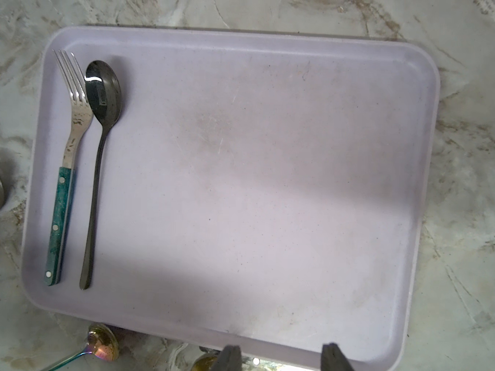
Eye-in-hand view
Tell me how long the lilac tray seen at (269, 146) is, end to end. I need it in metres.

0.388 m

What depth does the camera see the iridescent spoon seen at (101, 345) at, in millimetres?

241 mm

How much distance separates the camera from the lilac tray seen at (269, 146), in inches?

9.1 in

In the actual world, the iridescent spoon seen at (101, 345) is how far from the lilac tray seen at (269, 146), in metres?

0.244 m

